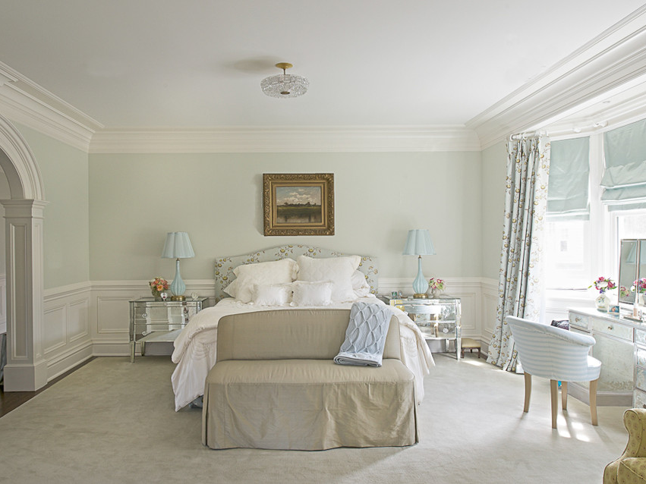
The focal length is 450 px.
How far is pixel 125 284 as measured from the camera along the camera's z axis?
222 inches

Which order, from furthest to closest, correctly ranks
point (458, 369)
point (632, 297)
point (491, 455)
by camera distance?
point (458, 369) > point (632, 297) > point (491, 455)

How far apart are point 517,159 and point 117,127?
4.64 meters

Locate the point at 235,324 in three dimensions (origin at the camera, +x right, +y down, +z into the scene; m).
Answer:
(-0.68, 0.64, 3.51)

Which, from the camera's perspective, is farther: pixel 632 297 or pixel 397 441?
pixel 632 297

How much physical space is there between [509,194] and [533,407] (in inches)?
89.0

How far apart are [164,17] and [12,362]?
3.59m

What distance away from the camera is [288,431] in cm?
300

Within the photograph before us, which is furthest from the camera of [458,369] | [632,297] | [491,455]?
[458,369]

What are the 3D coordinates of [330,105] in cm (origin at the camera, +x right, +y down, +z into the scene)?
(8, -141, 465)

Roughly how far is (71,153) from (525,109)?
5.02 meters

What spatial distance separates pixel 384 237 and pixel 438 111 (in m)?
1.69

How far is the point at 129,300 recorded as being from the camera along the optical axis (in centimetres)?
541

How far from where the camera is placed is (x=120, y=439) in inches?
127

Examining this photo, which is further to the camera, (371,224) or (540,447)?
(371,224)

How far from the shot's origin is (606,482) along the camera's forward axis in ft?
6.87

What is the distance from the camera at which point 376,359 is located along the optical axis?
3.24 metres

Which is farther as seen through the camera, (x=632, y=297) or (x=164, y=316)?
(x=164, y=316)

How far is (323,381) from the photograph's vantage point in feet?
9.85

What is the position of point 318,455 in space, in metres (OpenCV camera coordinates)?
(-0.03, 1.40, 2.94)

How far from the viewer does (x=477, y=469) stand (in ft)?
9.14

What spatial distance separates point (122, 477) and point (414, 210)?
4.35m

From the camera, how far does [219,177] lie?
5.71 metres
